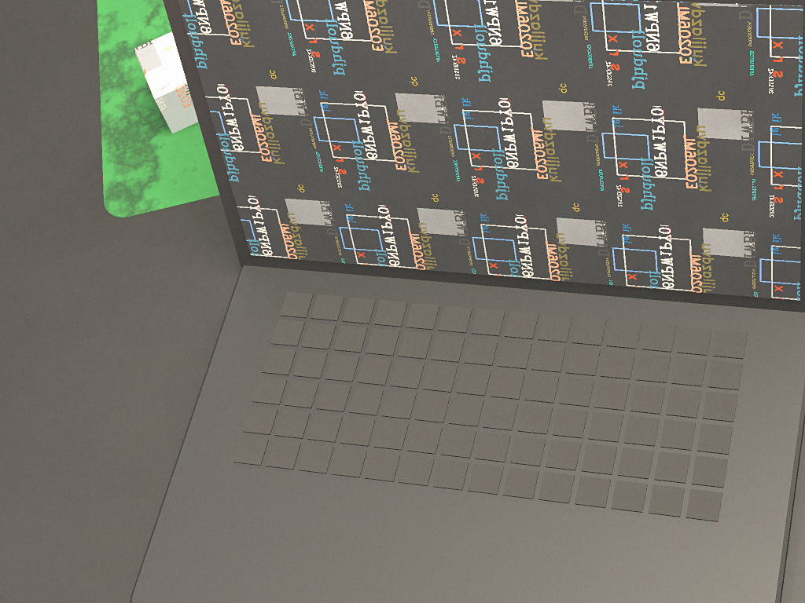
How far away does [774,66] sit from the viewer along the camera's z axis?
799 millimetres

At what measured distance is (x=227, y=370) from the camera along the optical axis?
962mm

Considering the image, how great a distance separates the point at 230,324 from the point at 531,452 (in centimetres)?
19.9

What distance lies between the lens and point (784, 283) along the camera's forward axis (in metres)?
0.89

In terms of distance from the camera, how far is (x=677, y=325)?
0.92m

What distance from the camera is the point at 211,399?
95.4 cm

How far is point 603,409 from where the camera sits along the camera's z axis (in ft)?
2.94

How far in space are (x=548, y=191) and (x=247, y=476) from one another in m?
0.22

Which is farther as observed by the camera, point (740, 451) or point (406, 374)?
point (406, 374)

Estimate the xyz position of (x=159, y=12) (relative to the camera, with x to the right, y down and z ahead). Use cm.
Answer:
(-16.4, -19.6, 114.8)

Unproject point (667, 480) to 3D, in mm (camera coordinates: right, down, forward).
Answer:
(135, 91, 865)

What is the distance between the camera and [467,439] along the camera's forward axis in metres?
0.90

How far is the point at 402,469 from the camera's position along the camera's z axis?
2.960ft

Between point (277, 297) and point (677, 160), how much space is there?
0.26 m

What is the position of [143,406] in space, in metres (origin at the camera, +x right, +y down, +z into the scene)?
(-0.149, 0.060, 0.976)

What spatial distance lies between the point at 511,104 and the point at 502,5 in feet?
0.19

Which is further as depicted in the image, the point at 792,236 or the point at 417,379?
the point at 417,379

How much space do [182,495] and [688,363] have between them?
0.923ft

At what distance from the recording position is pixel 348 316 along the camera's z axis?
37.91 inches

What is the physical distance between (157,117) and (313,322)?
212 millimetres
